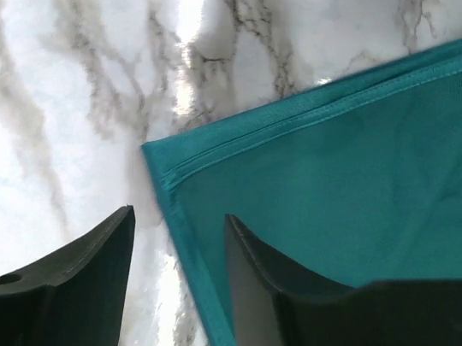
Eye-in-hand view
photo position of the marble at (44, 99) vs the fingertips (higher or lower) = higher
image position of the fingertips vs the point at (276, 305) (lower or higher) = higher
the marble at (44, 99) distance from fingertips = 0.121 metres
